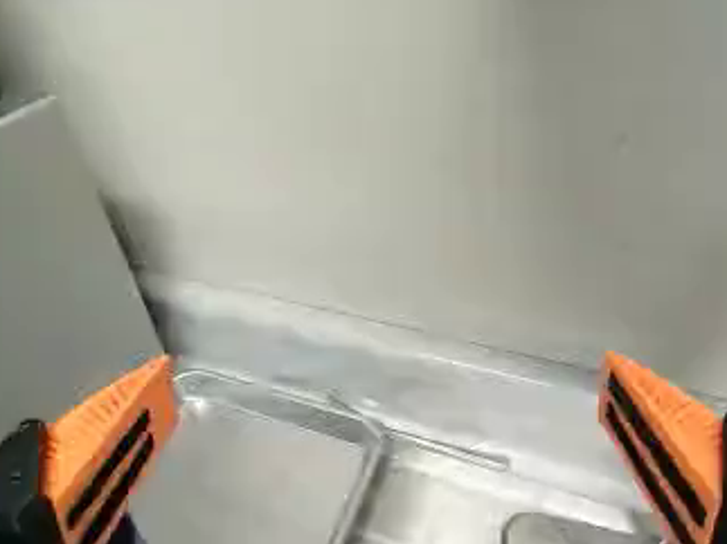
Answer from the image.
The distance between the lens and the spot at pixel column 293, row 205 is 46 centimetres.
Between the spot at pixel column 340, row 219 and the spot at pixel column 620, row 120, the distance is 22 centimetres.
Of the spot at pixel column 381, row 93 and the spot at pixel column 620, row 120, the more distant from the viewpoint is the spot at pixel column 381, row 93.
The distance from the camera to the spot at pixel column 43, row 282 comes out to 41 centimetres.
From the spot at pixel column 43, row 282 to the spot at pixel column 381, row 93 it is 28 centimetres.
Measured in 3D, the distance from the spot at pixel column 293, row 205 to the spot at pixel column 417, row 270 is 12 centimetres.
